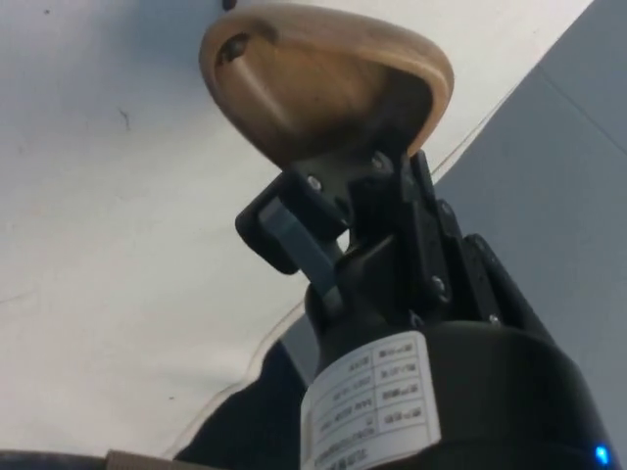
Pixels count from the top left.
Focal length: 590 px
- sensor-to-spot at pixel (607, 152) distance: 99 cm
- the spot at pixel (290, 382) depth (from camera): 146 cm
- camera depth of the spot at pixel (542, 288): 109 cm
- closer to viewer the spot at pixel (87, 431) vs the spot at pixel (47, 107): the spot at pixel (47, 107)
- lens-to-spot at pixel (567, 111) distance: 102 cm
